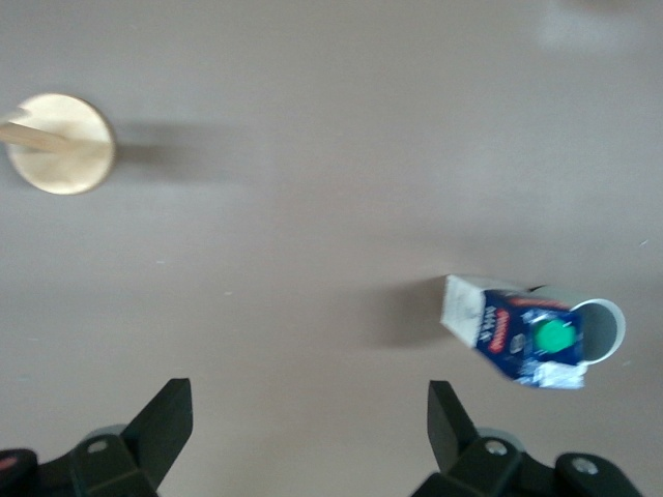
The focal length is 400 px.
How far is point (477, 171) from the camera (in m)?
0.555
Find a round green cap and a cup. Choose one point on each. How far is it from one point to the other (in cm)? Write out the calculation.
Round green cap: pixel (553, 335), depth ≈ 38.1 cm
Cup: pixel (604, 323), depth ≈ 51.7 cm
Difference across the image ≈ 14.2 cm
Depth difference = 51.7 - 38.1 = 13.6 cm
Total distance = √(difference across the image² + depth difference²) = √(14.2² + 13.6²) = 19.7 cm
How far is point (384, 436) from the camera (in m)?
0.598
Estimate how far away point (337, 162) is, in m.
0.541
